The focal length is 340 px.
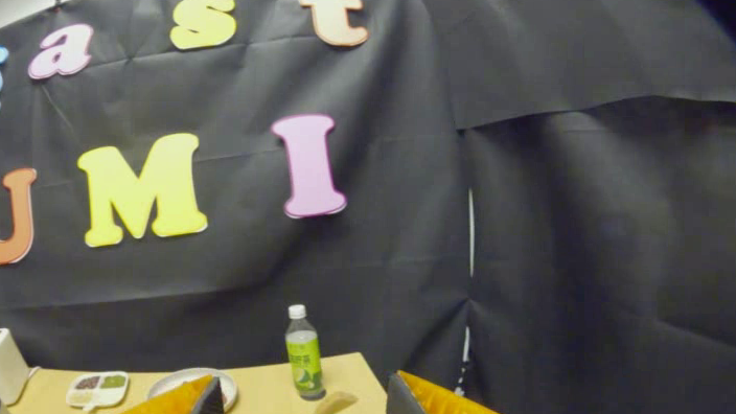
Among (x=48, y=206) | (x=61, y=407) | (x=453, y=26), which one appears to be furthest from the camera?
(x=453, y=26)

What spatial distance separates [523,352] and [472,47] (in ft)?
3.306

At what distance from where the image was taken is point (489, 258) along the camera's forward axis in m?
0.936

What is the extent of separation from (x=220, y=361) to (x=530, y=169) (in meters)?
1.026

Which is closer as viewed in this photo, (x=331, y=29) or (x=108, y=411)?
(x=108, y=411)

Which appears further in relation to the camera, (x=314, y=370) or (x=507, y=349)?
(x=507, y=349)

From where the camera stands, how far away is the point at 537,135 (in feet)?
2.519

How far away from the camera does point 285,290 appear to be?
0.865 m

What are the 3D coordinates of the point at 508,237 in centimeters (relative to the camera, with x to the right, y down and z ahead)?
(39.4, 8.3, 87.7)

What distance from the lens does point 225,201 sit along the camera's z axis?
32.87 inches

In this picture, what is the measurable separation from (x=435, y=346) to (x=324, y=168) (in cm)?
70.7

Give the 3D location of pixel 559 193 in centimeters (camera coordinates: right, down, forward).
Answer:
(47.1, -5.2, 72.7)

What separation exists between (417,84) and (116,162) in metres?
0.931

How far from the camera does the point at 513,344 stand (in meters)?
0.831

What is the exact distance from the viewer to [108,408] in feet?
1.387

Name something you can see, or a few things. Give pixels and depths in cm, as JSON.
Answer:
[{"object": "bottle", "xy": [303, 353], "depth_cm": 56.2}]

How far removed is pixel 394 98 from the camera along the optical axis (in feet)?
3.259

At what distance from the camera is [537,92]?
0.737 m
